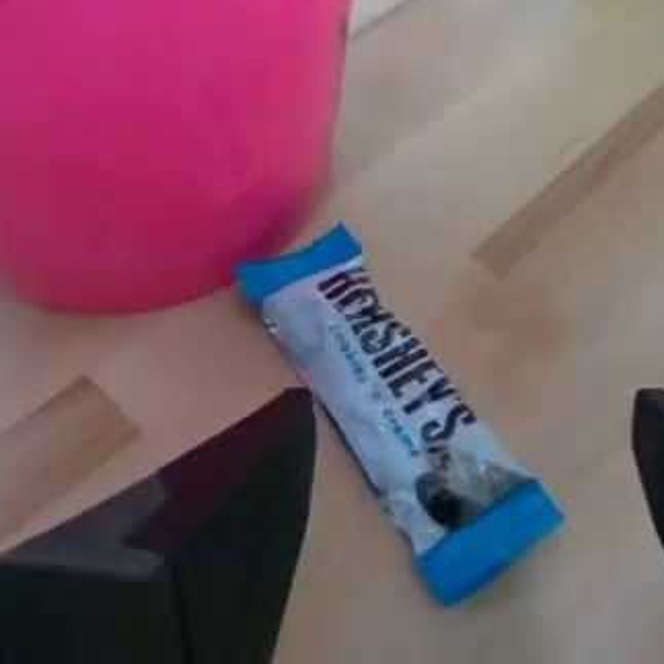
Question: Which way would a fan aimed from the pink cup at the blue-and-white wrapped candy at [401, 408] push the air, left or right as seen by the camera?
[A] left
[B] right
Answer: [B]

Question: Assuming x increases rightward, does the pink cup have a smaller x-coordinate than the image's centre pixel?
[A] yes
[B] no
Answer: [A]

